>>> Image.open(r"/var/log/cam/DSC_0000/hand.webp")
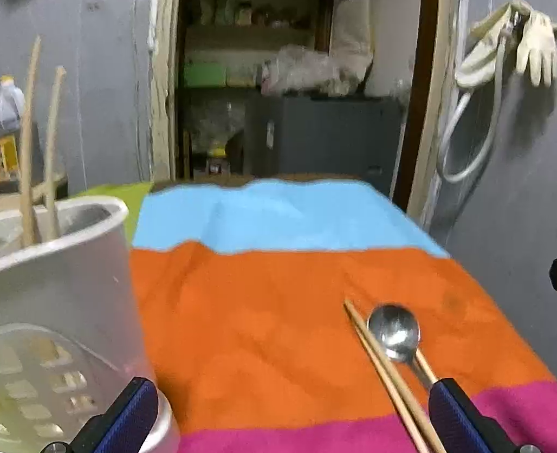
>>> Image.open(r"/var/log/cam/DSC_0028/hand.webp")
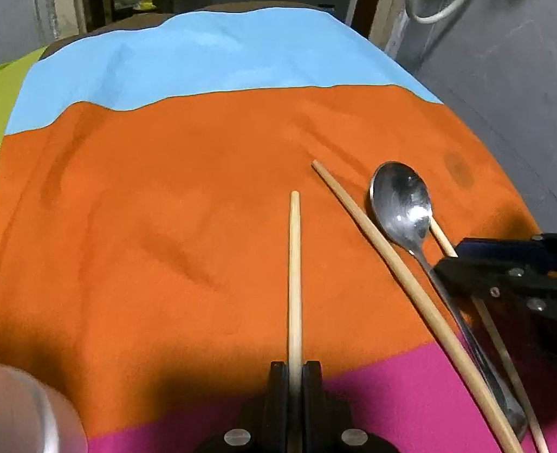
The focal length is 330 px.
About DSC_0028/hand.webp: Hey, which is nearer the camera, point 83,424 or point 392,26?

point 83,424

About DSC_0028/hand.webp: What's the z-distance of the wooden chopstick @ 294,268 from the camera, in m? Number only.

0.14

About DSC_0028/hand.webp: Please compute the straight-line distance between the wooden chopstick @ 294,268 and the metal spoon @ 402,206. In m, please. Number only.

0.06

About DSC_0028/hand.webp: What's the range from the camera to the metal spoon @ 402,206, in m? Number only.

0.16

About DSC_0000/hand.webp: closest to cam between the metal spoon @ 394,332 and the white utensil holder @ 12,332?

white utensil holder

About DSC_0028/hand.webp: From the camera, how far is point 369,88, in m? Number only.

0.24

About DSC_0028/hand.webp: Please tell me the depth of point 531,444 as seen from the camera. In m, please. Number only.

0.10

